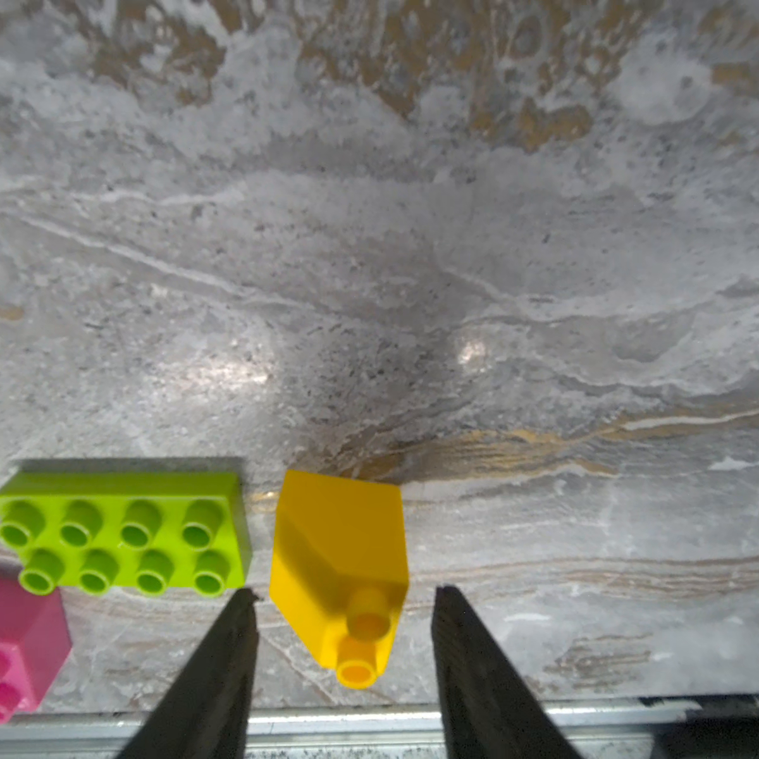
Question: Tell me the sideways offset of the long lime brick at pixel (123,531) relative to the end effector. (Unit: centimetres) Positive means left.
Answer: 5.9

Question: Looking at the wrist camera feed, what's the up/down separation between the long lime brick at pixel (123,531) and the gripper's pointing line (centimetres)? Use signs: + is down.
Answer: -0.5

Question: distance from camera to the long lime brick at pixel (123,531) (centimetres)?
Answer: 10.9

